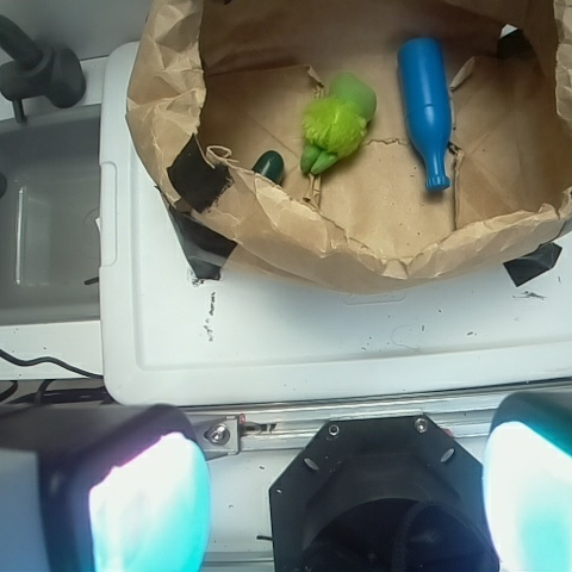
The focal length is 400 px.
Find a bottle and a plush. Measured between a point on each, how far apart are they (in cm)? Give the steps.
Bottle: pixel (426, 103), depth: about 27.5 cm
Plush: pixel (335, 119), depth: about 26.8 cm
Gap in the image plane: about 6.6 cm
Depth gap = 27.5 - 26.8 = 0.7 cm
Total distance = sqrt(gap in the image plane^2 + depth gap^2) = sqrt(6.6^2 + 0.7^2) = 6.6 cm
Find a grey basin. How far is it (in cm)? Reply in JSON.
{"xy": [33, 227], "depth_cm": 38.1}
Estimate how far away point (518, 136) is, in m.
0.298
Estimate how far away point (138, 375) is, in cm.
29.3
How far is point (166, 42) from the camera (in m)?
0.195
